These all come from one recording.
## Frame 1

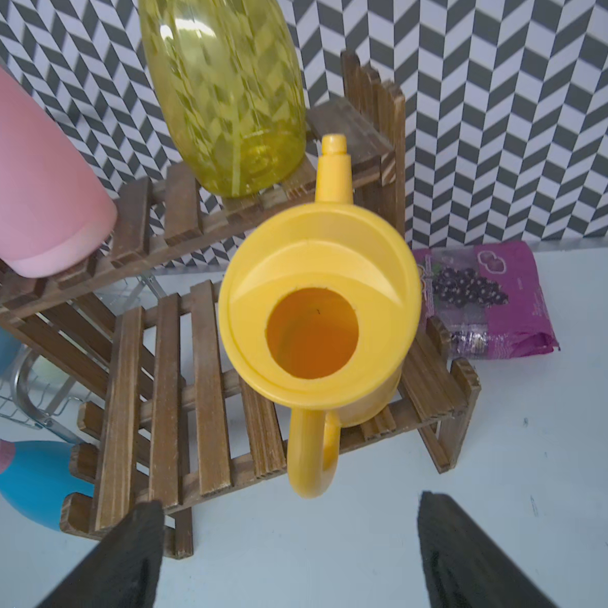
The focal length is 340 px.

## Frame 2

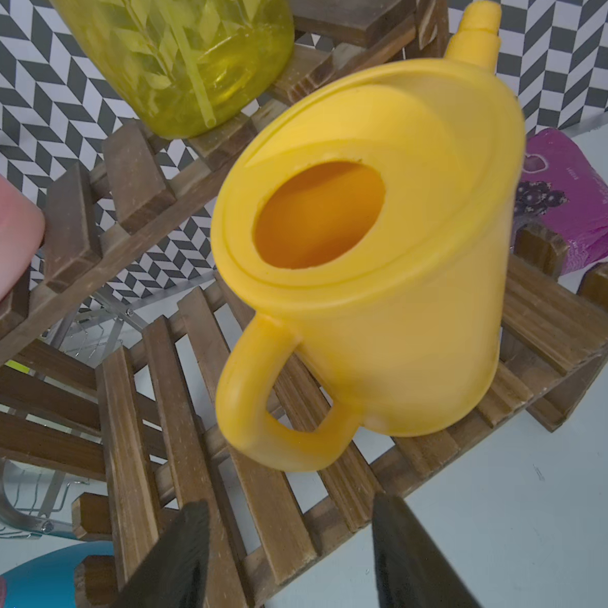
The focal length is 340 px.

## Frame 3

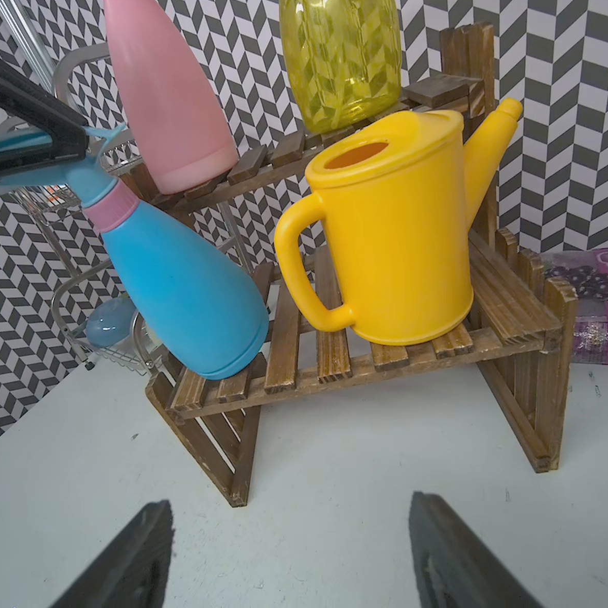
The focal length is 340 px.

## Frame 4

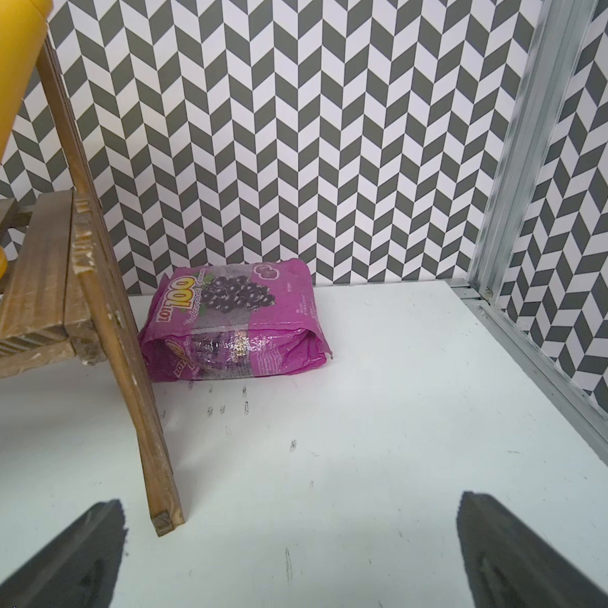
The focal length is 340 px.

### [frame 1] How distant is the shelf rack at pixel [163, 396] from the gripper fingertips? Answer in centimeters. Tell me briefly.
22.8 cm away.

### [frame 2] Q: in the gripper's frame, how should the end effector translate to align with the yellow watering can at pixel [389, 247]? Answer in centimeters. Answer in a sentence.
Slide 2.7 cm right and 6.2 cm up.

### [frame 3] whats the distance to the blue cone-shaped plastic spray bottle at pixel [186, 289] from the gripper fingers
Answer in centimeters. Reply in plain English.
Around 17.1 cm to the blue cone-shaped plastic spray bottle at pixel [186, 289].

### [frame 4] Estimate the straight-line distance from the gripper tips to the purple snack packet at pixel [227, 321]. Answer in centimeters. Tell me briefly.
About 22.1 cm.

